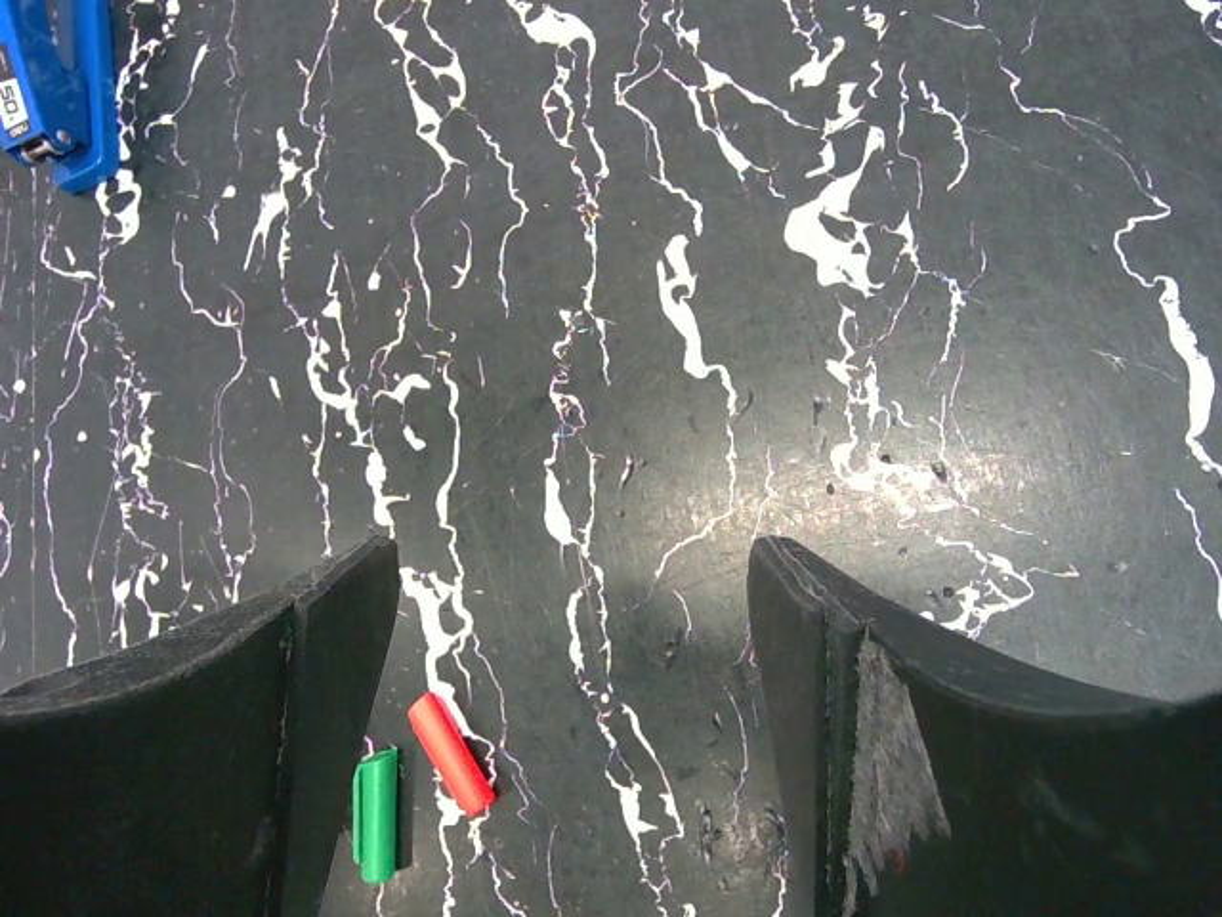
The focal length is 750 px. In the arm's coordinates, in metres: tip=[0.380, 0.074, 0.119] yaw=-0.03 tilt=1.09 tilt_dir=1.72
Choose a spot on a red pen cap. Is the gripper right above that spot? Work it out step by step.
Red pen cap: pixel (434, 726)
Going straight down, the gripper lands at: (680, 571)
Gap right in the image ≈ -0.083 m
Gap up in the image ≈ -0.052 m
Image right, in the arm's axes = (cos(yaw), sin(yaw)) = (cos(-0.03), sin(-0.03)) = (1.000, -0.030)
Image up, in the arm's axes = (-sin(yaw), cos(yaw)) = (0.030, 1.000)
Move = gap right × image right + gap up × image up = -0.083 × (1.000, -0.030) + (-0.052) × (0.030, 1.000) = (-0.085, -0.050) m
New position = tip + move = (0.380, 0.074) + (-0.085, -0.050) = (0.295, 0.024) m
Length of the move = √((-0.085)² + (-0.050)²) = 0.099 m
Lined up (within 0.02 m)? 0.099 ≥ 0.02, so no
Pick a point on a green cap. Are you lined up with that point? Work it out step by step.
Green cap: pixel (375, 784)
Going straight down, the gripper lands at: (680, 571)
Gap right in the image ≈ -0.106 m
Gap up in the image ≈ -0.071 m
Image right, in the arm's axes = (cos(yaw), sin(yaw)) = (cos(-0.03), sin(-0.03)) = (1.000, -0.030)
Image up, in the arm's axes = (-sin(yaw), cos(yaw)) = (0.030, 1.000)
Move = gap right × image right + gap up × image up = -0.106 × (1.000, -0.030) + (-0.071) × (0.030, 1.000) = (-0.108, -0.068) m
New position = tip + move = (0.380, 0.074) + (-0.108, -0.068) = (0.272, 0.006) m
Length of the move = √((-0.108)² + (-0.068)²) = 0.128 m
Lined up (within 0.02 m)? 0.128 ≥ 0.02, so no
